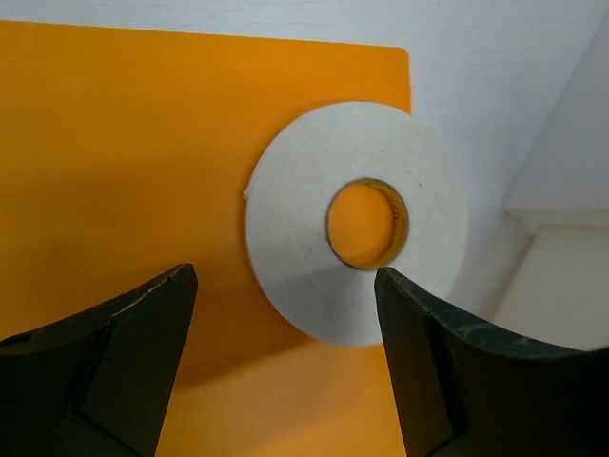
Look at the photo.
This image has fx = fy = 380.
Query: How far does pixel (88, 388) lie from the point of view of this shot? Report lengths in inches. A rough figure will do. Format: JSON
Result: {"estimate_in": 3}
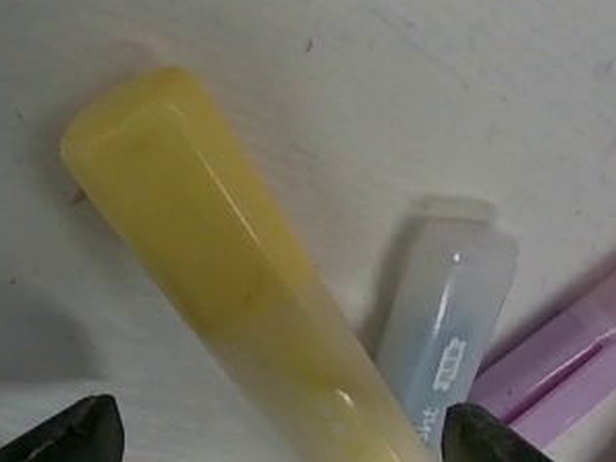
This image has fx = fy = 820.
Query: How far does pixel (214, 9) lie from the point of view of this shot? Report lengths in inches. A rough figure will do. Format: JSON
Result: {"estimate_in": 5}
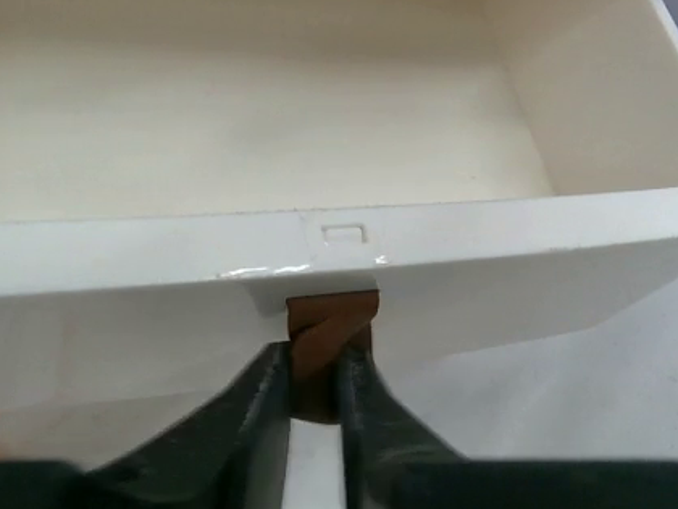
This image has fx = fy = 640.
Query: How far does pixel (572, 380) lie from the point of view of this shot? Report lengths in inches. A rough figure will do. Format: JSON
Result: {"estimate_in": 12}
